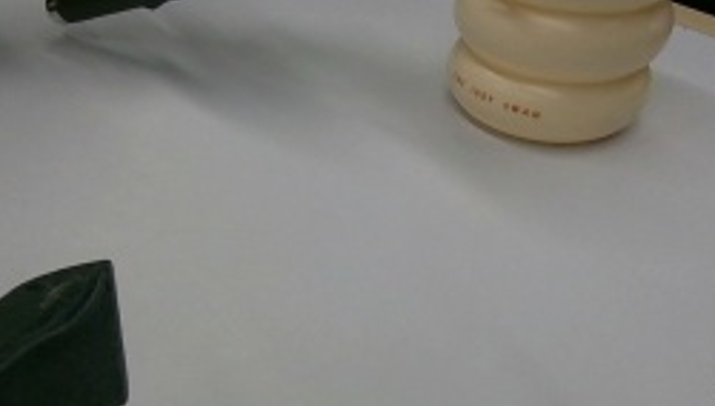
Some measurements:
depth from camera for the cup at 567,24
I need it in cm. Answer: 26.8 centimeters or so.
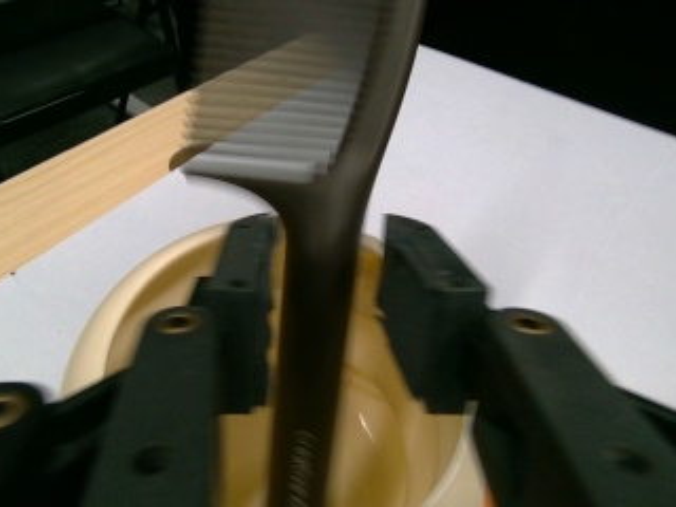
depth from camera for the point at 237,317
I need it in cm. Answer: 7.7 centimeters or so.
